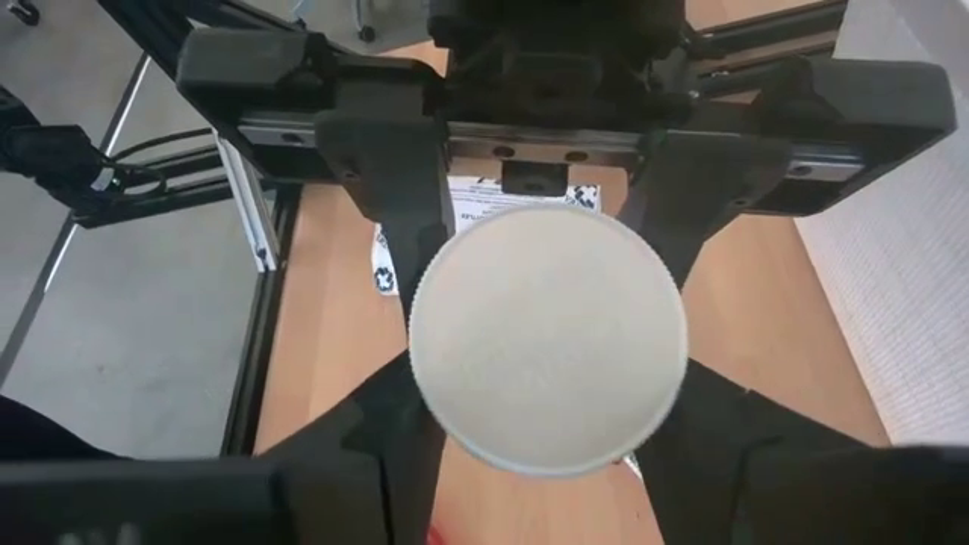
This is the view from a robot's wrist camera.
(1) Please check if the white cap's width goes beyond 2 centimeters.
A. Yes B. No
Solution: A
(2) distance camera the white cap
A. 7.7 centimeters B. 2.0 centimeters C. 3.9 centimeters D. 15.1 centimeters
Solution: A
